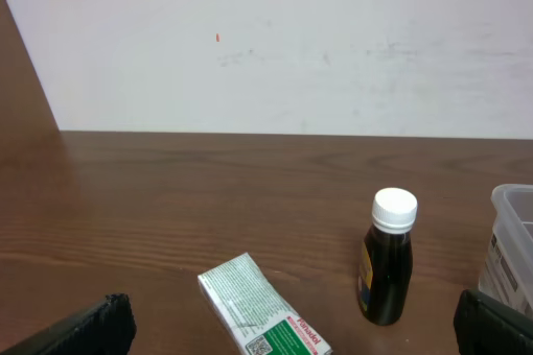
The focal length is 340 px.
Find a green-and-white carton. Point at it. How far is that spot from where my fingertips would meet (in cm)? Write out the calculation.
Where the fingertips would meet: pixel (282, 308), depth ≈ 9.5 cm
Green-and-white carton: pixel (284, 350), depth ≈ 22.8 cm
Forward = object depth − fingertip depth = 22.8 − 9.5 = 13.3 cm
Right of the fingertips ≈ 0.0 cm
Down from the fingertips ≈ 7.6 cm
Distance = √(forward² + right² + down²) = √(13.3² + 0.0² + 7.6²) = 15.3 cm
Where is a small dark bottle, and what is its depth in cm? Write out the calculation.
Pixel: (386, 259)
Opposite edges: (362, 252), (412, 259)
Apparent size = √((412 − 362)² + (259 − 252)²) = 50 px
Actual size ≈ 3.6 cm
Depth = focal length × actual size / apparent size = 340 × 3.6 / 50 = 24.5 cm
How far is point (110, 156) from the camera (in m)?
0.569
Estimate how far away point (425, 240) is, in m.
0.361
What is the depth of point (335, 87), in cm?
55.7
